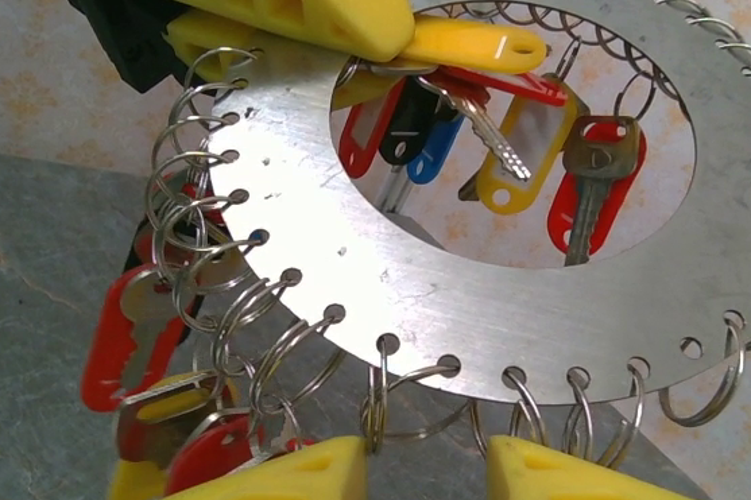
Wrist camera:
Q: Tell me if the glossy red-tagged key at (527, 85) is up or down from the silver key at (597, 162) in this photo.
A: Up
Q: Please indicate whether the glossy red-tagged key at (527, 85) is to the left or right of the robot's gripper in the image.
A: Right
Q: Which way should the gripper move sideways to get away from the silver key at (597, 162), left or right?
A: Left
